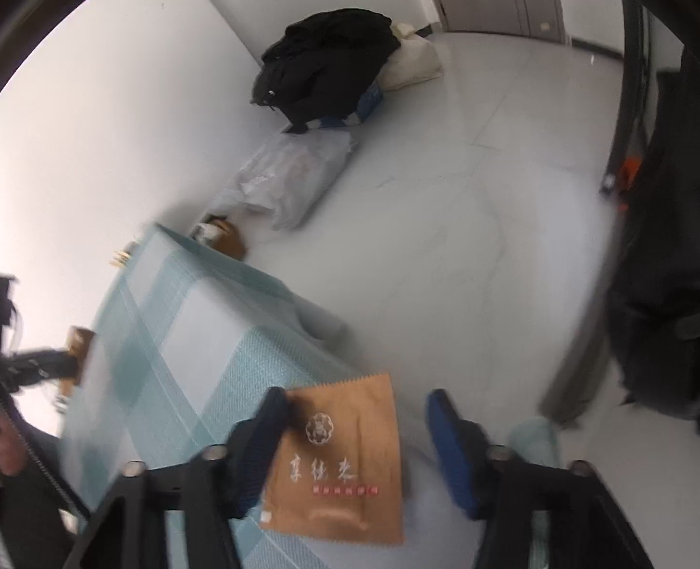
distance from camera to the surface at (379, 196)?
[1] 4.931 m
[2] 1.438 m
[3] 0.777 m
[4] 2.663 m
[3]
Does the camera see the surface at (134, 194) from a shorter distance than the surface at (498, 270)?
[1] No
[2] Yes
[1]
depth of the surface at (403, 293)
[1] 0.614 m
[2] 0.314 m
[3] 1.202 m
[1]
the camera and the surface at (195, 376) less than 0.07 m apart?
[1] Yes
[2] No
[2]
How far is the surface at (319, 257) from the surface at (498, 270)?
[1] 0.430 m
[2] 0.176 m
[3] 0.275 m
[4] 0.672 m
[1]
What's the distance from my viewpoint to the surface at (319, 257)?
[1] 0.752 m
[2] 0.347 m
[1]
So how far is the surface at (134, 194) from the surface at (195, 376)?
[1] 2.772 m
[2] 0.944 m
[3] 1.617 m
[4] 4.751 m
[2]
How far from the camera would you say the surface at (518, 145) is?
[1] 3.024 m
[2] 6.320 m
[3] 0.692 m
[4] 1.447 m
[3]
